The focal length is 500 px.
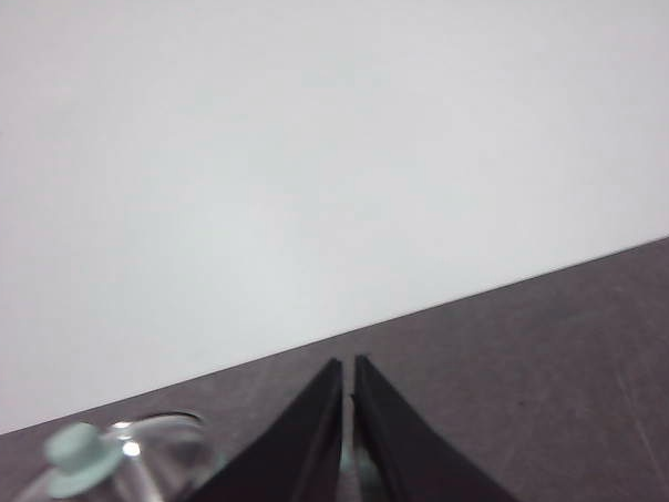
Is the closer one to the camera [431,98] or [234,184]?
[431,98]

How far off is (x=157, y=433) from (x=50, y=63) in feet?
1.813

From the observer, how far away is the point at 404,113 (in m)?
0.675

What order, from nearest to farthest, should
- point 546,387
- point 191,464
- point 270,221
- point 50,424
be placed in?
point 191,464
point 546,387
point 270,221
point 50,424

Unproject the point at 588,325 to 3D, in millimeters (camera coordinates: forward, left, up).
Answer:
(571, -293, -86)

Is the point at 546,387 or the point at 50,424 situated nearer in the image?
the point at 546,387

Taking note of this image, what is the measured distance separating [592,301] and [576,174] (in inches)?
7.27

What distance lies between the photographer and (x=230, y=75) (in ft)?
2.213

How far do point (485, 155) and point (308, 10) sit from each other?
0.302m

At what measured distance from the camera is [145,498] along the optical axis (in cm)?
36.2

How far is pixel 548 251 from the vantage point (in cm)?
72.8

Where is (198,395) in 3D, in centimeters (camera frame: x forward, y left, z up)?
(78.0, 21.0, -22.3)

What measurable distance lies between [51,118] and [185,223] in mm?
228

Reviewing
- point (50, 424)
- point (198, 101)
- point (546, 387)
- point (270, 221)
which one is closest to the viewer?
point (546, 387)

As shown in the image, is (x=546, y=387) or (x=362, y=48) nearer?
(x=546, y=387)

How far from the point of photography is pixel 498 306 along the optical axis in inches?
27.36

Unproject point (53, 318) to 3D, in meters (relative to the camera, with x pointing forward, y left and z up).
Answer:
(0.824, 0.455, -0.110)

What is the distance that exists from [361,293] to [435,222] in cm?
16.0

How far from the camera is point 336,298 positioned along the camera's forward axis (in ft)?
2.578

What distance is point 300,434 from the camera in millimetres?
85

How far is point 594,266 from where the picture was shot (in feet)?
2.318

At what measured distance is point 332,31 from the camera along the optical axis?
645 millimetres

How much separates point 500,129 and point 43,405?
875 millimetres
